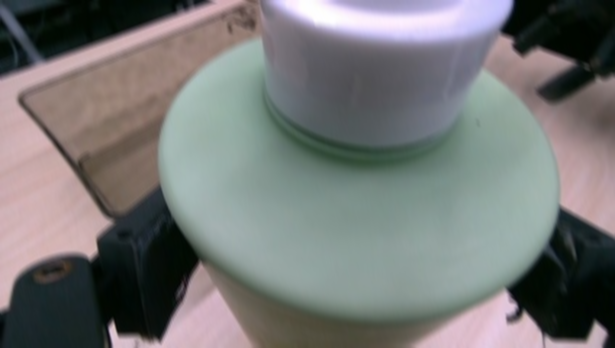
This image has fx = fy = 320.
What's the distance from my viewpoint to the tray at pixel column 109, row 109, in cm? 28.1 cm
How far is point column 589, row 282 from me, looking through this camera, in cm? 6.5 cm
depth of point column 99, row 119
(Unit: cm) 28.0 cm
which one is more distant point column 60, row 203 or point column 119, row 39 point column 119, row 39
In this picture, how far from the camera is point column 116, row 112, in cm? 28.8 cm
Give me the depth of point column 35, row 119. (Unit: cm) 21.5 cm
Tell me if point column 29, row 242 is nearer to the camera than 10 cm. no
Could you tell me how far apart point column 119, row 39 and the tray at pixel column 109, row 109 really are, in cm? 19.8 cm
